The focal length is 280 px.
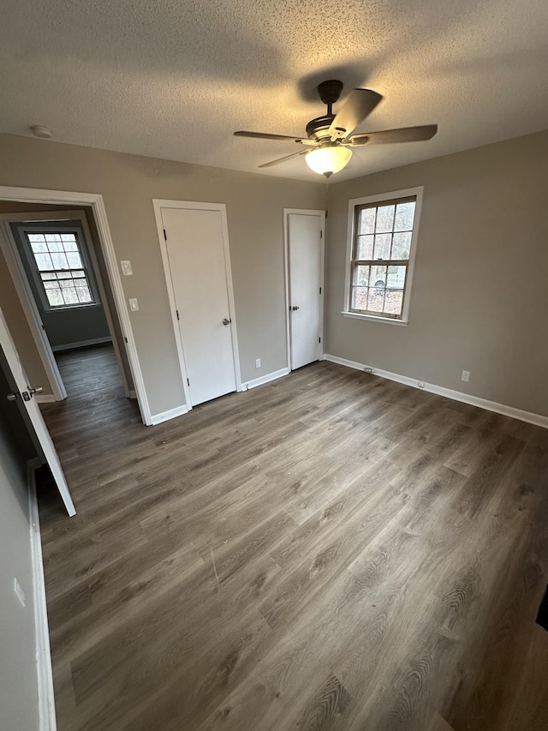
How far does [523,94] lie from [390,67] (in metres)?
0.94

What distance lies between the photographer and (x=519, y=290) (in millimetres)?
2539

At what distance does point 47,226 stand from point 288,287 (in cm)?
486

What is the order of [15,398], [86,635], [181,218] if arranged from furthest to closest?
1. [181,218]
2. [15,398]
3. [86,635]

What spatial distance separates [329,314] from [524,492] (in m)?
2.95

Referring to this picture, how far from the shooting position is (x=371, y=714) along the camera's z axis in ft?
3.48

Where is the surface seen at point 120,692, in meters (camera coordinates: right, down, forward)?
(-0.61, 1.31, 1.14)

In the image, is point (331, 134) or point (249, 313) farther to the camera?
point (249, 313)

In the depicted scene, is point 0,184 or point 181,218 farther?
point 181,218

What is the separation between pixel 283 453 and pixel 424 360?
206cm

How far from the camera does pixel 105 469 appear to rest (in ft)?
7.82

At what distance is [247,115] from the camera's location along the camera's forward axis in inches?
70.9

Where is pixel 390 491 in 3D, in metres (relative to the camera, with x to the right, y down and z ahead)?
(0.83, 0.89, 2.02)

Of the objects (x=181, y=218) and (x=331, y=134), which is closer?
(x=331, y=134)

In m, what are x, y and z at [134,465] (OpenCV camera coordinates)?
(-1.18, 0.85, 2.41)

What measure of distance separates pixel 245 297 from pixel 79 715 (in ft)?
10.3

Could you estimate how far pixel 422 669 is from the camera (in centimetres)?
117

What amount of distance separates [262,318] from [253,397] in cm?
99

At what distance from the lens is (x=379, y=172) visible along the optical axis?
10.4ft

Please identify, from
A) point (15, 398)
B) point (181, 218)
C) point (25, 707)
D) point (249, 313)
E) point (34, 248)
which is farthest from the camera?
point (34, 248)

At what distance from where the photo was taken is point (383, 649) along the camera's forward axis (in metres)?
1.23

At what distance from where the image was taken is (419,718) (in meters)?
1.04

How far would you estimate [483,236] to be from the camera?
8.68 ft
